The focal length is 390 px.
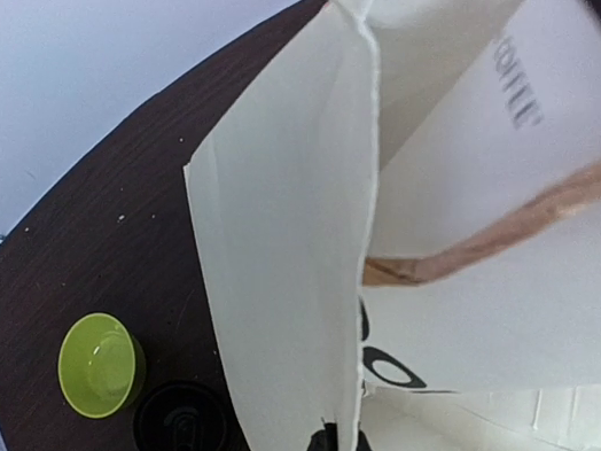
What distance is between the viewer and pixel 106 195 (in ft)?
1.709

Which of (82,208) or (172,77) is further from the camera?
(172,77)

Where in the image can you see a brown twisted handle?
(531, 216)

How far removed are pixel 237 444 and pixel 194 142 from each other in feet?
1.278

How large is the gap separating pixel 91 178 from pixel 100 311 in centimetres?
22.2

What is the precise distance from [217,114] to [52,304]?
36.1 cm

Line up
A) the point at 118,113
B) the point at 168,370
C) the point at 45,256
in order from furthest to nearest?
1. the point at 118,113
2. the point at 45,256
3. the point at 168,370

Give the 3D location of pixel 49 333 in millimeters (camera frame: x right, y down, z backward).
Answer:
(-348, 141, -442)

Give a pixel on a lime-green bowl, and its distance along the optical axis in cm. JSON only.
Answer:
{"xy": [101, 363], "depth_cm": 39.1}

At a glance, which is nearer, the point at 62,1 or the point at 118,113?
the point at 62,1

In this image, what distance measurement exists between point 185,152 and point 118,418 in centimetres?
35.5

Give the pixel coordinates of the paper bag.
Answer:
(285, 305)

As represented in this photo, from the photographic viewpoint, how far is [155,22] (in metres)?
0.520

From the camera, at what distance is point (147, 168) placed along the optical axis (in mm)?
524

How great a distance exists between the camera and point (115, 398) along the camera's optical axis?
0.369 metres

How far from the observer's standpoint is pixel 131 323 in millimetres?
423

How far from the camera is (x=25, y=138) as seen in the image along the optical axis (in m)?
0.493

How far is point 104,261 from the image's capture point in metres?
0.470

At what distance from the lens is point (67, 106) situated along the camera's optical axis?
51.2 centimetres

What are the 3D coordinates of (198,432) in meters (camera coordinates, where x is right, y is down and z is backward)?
(-0.094, 0.181, -0.302)
